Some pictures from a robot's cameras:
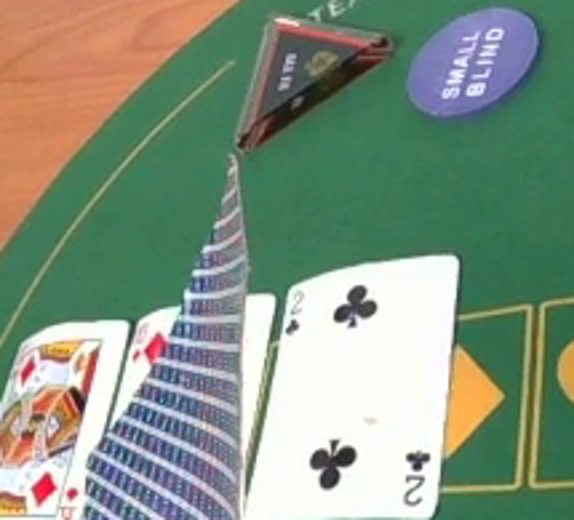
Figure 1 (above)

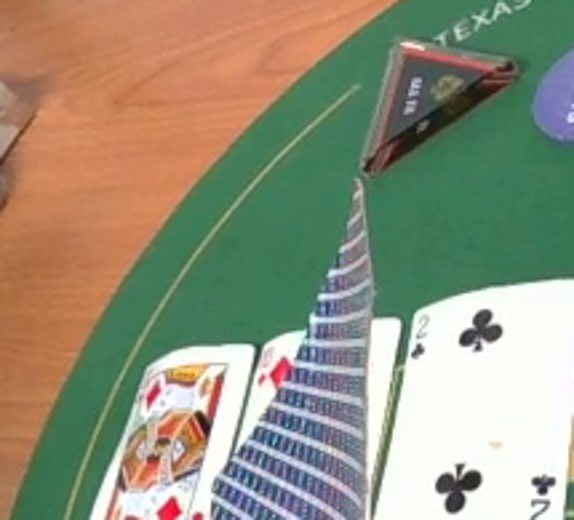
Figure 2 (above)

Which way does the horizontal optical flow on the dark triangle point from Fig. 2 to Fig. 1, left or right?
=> left
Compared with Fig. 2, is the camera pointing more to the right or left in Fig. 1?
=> right
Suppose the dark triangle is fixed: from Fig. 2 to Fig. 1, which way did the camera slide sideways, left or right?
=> right
